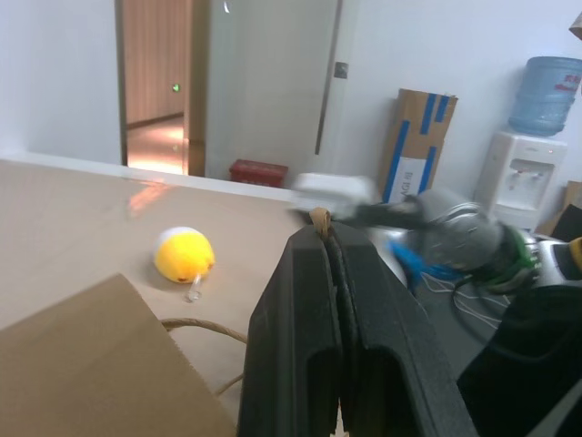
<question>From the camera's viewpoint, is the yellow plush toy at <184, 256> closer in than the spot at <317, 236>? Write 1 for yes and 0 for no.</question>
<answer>0</answer>
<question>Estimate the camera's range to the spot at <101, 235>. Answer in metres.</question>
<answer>0.514 metres</answer>
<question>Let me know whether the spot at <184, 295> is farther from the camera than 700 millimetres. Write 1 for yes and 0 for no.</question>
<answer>0</answer>
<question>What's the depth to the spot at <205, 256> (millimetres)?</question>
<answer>426 millimetres</answer>
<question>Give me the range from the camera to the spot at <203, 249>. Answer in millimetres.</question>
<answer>427 millimetres</answer>
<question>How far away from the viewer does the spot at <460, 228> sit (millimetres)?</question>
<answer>274 millimetres</answer>
